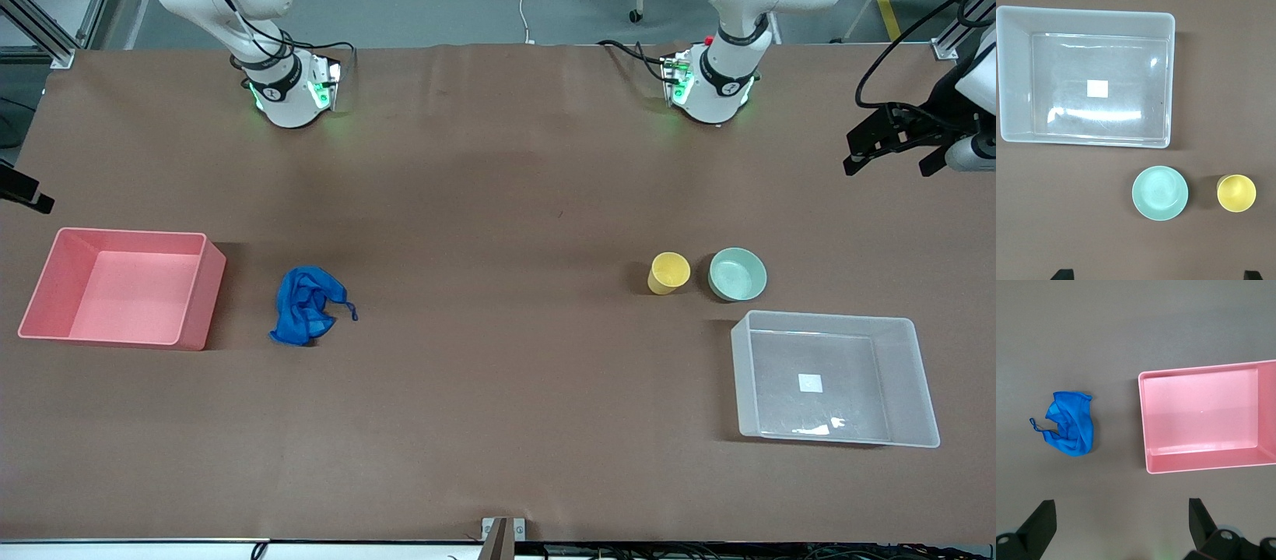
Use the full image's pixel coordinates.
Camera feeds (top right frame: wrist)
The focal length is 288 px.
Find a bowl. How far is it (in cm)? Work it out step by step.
Position in the image: (1160, 193)
Endpoints: (1131, 193), (1189, 193)
Size in the image = 1189 - 1131 = 58 px
True size ~ 12.7 cm
Distance from the camera = focal length * true size / size in the image = 288 * 12.7 / 58 = 63.1 cm
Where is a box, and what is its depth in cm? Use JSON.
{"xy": [1012, 81], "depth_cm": 55.5}
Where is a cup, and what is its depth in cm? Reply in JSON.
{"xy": [1236, 193], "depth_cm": 63.1}
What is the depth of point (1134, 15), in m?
0.517
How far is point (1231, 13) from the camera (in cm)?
60.1
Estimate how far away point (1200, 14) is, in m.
0.601
